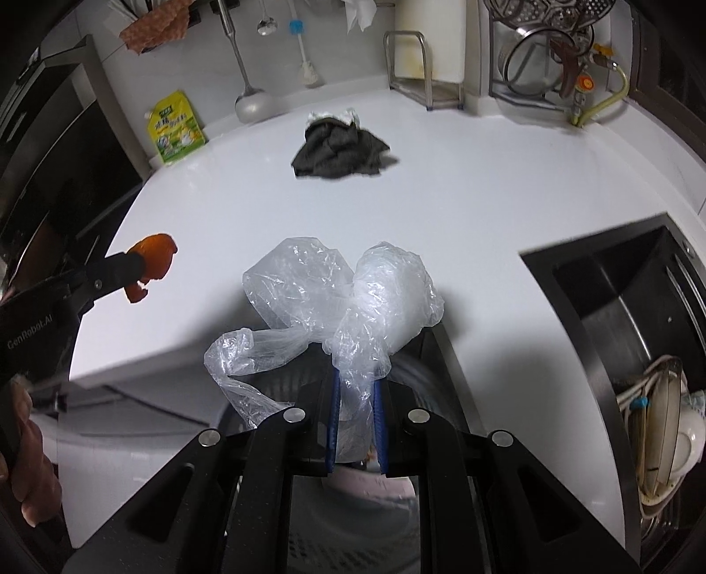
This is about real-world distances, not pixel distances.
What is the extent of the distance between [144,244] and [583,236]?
0.388 metres

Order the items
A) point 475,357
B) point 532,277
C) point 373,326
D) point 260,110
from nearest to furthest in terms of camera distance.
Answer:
point 373,326, point 475,357, point 532,277, point 260,110

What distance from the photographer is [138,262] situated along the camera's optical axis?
4.87 inches

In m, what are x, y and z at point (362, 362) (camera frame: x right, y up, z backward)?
(0.003, -0.024, -0.106)

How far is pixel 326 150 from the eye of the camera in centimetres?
27.1

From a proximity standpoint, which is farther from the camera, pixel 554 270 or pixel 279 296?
pixel 554 270

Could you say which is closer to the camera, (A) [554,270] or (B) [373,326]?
(B) [373,326]

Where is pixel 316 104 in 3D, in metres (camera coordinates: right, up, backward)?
(-0.090, 0.466, -0.516)

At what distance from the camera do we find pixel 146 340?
0.722 ft

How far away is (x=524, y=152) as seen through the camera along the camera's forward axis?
0.987ft

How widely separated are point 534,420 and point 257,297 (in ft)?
0.602

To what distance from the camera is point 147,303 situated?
248mm

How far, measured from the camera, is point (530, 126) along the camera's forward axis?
1.167 ft

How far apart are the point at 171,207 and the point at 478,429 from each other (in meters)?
0.503

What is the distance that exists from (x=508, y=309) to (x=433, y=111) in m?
0.427

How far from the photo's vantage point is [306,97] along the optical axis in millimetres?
515

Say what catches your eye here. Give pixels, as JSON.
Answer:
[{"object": "crumpled clear plastic bag", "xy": [344, 291]}, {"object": "dark sink", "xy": [627, 282]}]

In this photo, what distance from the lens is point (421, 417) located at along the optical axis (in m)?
0.075
